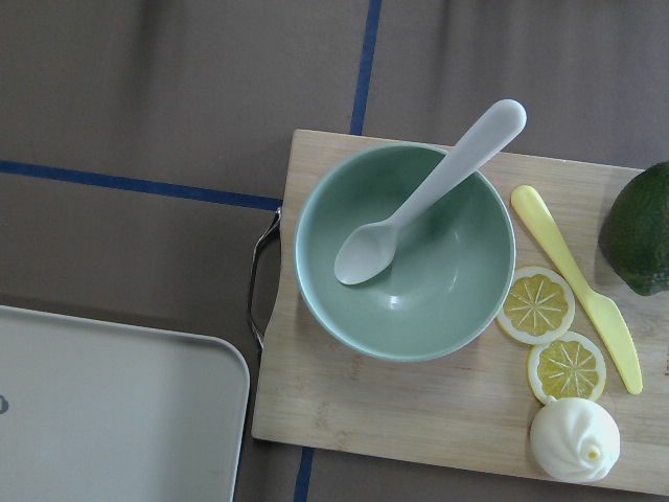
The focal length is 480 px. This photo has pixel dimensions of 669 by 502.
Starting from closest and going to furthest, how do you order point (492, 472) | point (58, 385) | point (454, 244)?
point (454, 244) → point (492, 472) → point (58, 385)

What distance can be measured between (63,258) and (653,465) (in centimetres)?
48.4

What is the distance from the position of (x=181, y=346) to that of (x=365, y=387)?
0.15 metres

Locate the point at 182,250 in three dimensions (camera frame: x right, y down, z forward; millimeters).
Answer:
(-124, 1, 390)

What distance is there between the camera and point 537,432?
0.34 m

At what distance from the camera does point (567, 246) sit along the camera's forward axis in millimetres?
370

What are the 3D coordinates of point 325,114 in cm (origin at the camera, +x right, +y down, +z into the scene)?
(-0.8, -11.0, 39.5)

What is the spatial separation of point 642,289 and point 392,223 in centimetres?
18.3

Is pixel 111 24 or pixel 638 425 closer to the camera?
pixel 638 425

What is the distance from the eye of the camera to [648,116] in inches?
15.21

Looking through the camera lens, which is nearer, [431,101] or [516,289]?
[516,289]

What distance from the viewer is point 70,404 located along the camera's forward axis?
0.38m

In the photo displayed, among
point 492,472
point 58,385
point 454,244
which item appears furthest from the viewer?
point 58,385

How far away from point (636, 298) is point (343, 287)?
224mm

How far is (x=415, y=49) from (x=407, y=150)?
0.13m

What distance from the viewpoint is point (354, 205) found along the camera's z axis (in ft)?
1.11

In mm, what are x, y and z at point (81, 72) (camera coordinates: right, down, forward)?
(-213, -148, 403)

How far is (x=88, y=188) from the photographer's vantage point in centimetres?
39.6

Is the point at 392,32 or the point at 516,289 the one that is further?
the point at 392,32

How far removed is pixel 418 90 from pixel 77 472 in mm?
407

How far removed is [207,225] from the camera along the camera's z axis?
1.281 ft

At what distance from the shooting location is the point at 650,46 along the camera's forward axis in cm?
39.1

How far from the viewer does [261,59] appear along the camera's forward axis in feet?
1.31
